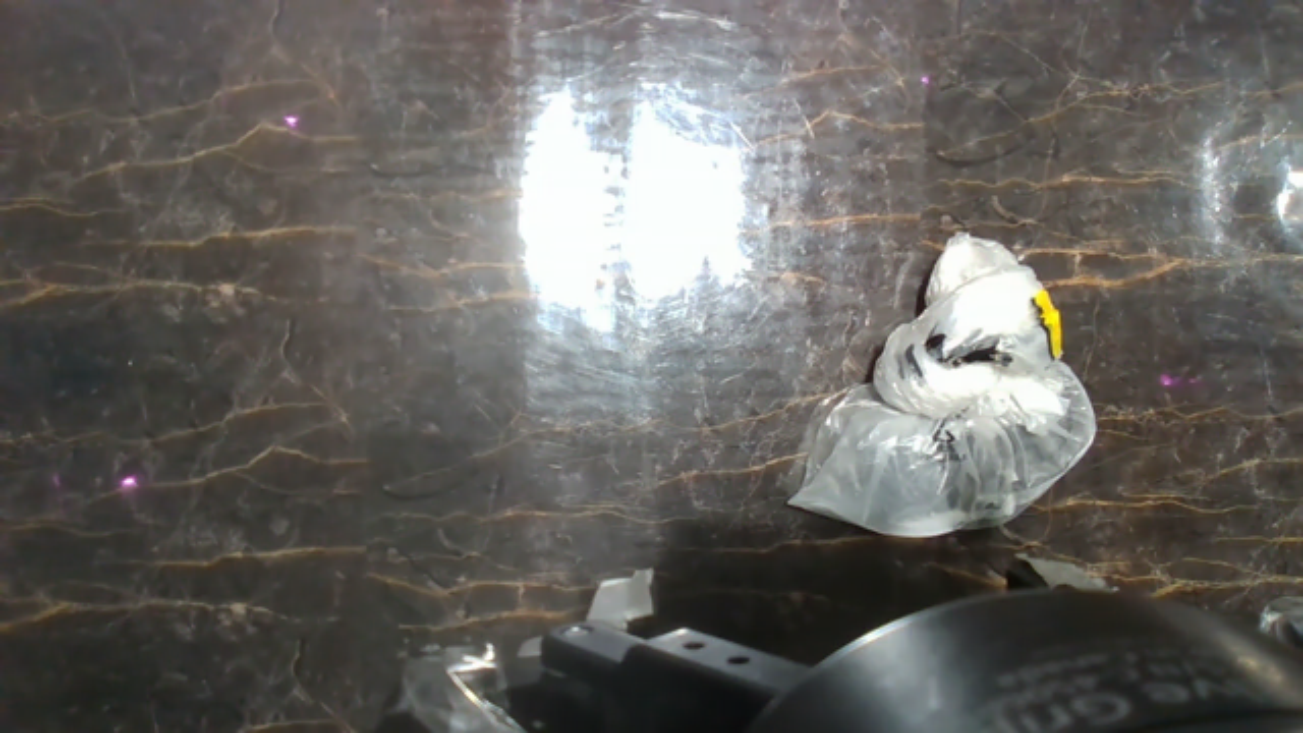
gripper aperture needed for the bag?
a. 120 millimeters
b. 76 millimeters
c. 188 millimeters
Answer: a
